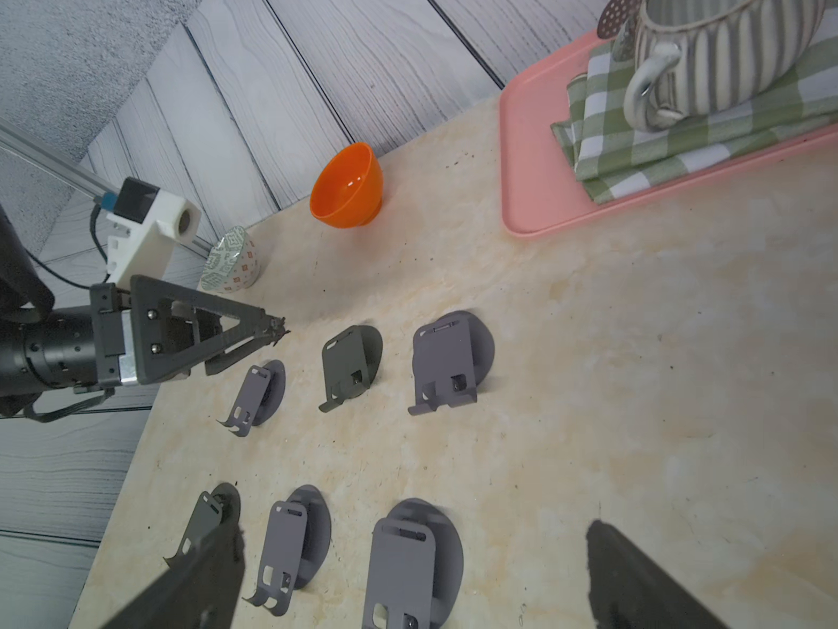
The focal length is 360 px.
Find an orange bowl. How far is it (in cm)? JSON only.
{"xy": [342, 211], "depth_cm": 44.2}
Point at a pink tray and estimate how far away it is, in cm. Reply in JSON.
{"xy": [545, 202], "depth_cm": 33.8}
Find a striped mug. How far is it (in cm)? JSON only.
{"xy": [719, 39], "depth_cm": 21.5}
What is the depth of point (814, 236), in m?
0.221
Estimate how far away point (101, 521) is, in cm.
63.5
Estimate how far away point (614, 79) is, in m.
0.328
